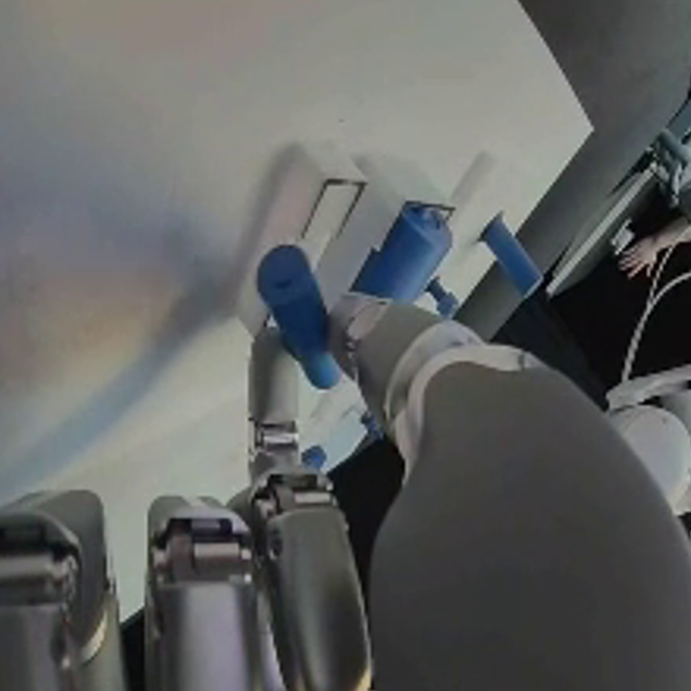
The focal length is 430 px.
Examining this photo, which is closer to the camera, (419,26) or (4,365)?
(4,365)

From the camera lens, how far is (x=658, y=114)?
17.24 inches

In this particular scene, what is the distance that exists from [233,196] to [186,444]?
0.109 meters

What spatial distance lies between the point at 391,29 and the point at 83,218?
0.089 m

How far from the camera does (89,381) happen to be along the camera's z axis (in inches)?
4.56

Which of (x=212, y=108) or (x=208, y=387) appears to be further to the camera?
(x=208, y=387)

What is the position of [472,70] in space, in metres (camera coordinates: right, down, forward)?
(0.047, -0.086, 0.149)

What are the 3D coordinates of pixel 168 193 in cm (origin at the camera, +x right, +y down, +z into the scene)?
(-4.3, -3.1, 9.9)

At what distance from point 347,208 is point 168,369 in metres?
0.075

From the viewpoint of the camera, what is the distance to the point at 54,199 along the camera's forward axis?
76mm

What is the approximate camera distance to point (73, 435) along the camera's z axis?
123 millimetres

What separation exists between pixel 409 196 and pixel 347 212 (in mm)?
24

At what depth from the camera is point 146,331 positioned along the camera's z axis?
0.123 m

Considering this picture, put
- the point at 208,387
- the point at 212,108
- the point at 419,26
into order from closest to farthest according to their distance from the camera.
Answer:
the point at 212,108, the point at 419,26, the point at 208,387

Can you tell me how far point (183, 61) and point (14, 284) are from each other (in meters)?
0.053

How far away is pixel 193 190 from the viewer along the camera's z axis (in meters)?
0.104

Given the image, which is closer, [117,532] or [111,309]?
[111,309]

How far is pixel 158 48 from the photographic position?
2.92 inches

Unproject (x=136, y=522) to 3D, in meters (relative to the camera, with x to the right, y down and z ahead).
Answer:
(-0.110, 0.070, 0.196)

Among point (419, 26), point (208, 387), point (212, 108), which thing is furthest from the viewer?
point (208, 387)

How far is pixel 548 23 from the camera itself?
0.533 ft

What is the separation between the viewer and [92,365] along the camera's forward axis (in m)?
0.113

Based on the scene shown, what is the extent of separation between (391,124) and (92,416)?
126mm
